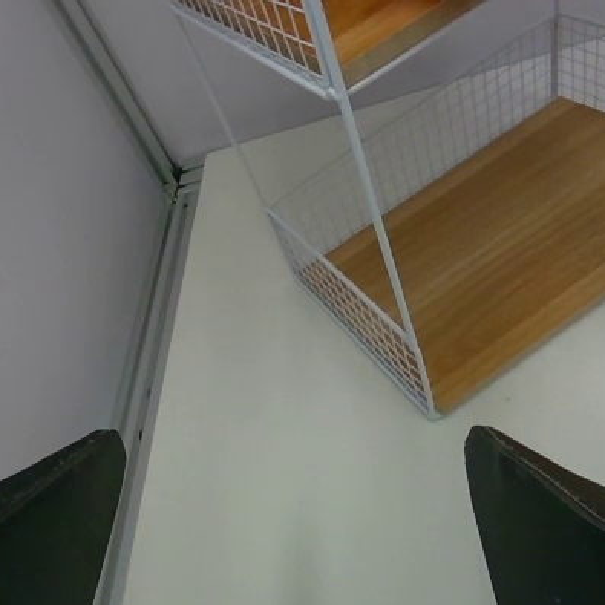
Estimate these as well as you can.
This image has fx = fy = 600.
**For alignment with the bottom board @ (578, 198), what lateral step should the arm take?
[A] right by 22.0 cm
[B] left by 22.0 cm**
[A]

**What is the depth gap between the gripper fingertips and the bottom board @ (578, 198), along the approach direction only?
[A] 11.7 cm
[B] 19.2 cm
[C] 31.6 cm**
[C]

